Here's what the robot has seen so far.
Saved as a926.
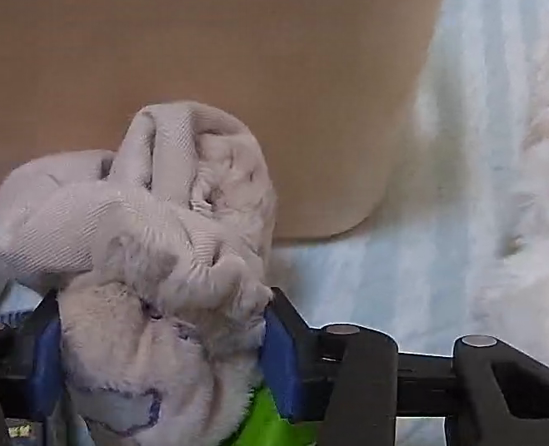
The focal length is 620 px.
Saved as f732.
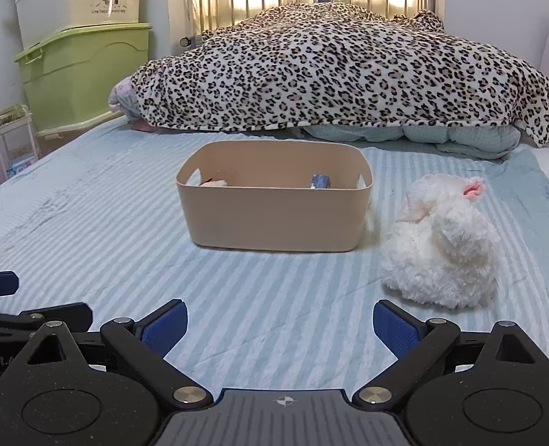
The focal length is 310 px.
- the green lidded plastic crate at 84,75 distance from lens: 1101 mm
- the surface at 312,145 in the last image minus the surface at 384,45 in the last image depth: -182 mm
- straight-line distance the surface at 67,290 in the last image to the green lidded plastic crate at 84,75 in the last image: 1152 mm
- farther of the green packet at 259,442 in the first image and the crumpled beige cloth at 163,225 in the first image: the green packet
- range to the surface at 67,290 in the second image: 412 mm
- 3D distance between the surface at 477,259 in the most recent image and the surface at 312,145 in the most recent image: 375 mm
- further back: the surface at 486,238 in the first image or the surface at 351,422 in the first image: the surface at 486,238 in the first image
